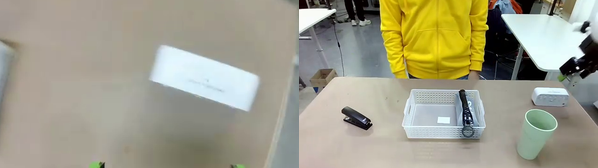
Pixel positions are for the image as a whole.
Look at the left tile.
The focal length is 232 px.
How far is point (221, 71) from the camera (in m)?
0.27
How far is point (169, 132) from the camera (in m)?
0.34
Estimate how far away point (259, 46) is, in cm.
34.0
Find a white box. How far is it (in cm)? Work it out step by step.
Position in the image: (204, 77)
Endpoints: (199, 96), (211, 59)
Size in pixels = √((211 − 199)² + (96 − 59)²) = 39 px
Actual size ≈ 4.8 cm
Depth = focal length × actual size ÷ size in pixels = 232 × 4.8 ÷ 39 = 28.6 cm
